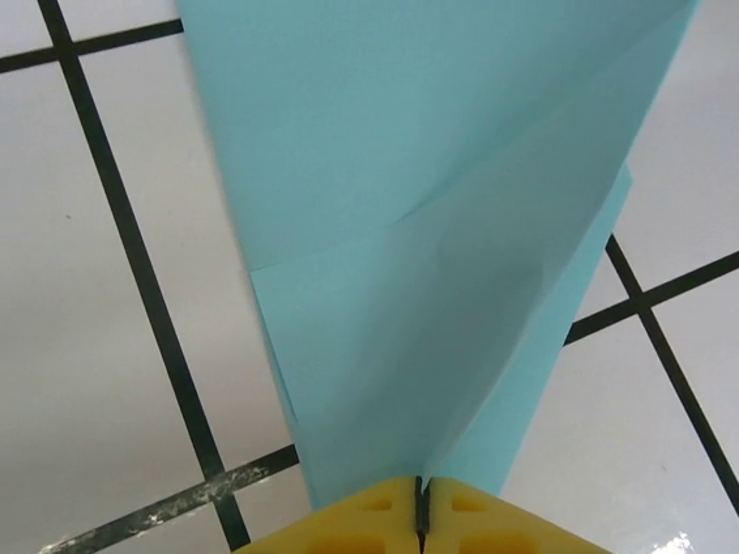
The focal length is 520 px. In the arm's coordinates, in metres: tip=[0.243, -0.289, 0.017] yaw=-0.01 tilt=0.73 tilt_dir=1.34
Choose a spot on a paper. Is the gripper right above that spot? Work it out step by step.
Paper: pixel (431, 235)
Going straight down, the gripper lands at: (413, 499)
Offset right in the picture ≈ 0.003 m
Offset up in the picture ≈ 0.056 m
Picture right, in the arm's axes = (cos(yaw), sin(yaw)) = (cos(-0.01), sin(-0.01)) = (1.000, -0.010)
Picture up, in the arm's axes = (-sin(yaw), cos(yaw)) = (0.010, 1.000)
Move = offset right × picture right + offset up × picture up = 0.003 × (1.000, -0.010) + 0.056 × (0.010, 1.000) = (0.004, 0.056) m
New position = tip + move = (0.243, -0.289) + (0.004, 0.056) = (0.247, -0.233) m
Length of the move = √(0.004² + 0.056²) = 0.056 m
Lined up (within 0.02 m)? 0.056 ≥ 0.02, so no
